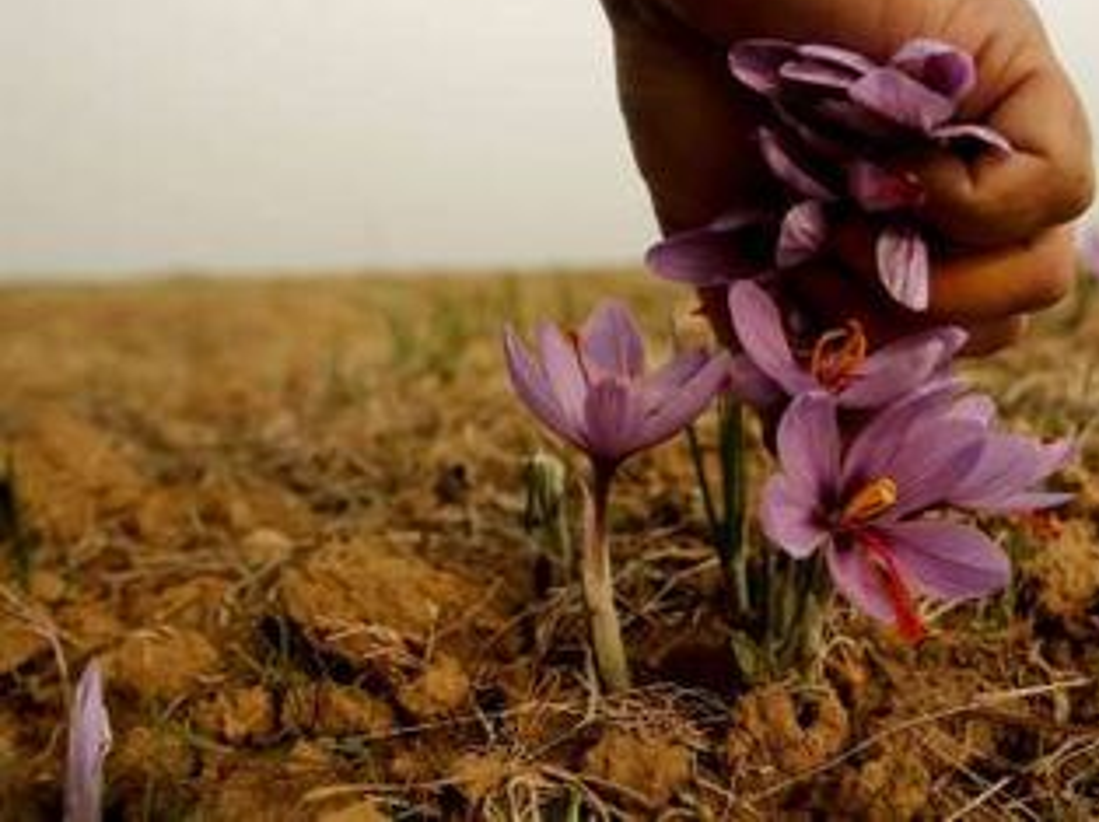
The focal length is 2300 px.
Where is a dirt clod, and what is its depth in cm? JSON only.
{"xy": [372, 603], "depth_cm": 46.2}
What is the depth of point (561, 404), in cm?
42.0
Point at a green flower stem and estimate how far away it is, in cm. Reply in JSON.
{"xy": [600, 585], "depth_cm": 43.0}
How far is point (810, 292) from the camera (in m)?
0.444
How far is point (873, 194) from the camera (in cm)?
41.9
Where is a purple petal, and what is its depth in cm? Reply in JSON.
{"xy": [901, 369], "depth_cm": 41.6}
